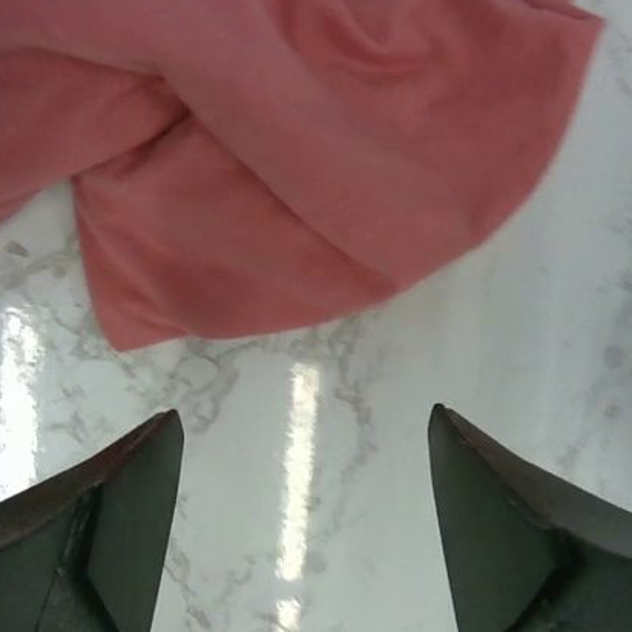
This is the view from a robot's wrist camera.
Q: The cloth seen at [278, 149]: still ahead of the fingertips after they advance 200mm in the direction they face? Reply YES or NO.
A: NO
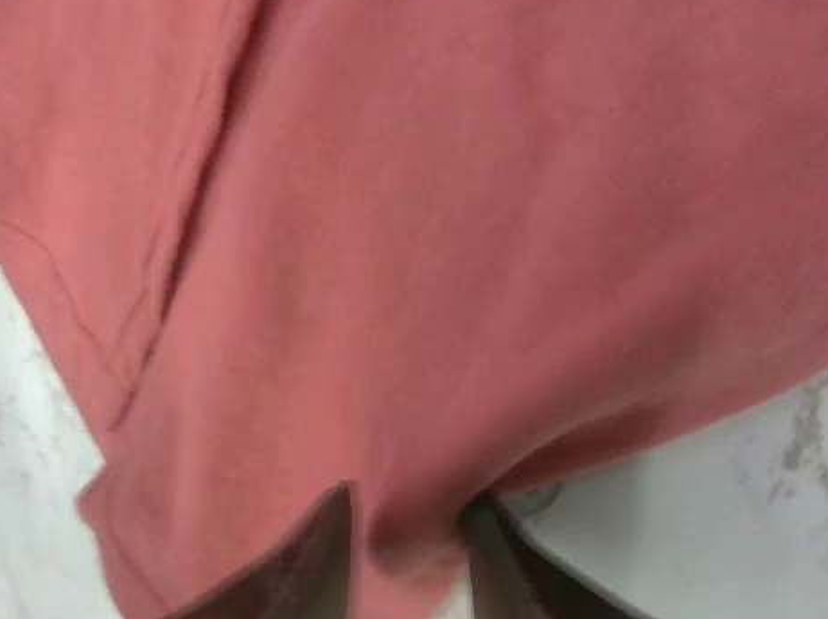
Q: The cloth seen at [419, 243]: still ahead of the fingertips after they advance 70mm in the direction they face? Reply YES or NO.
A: NO
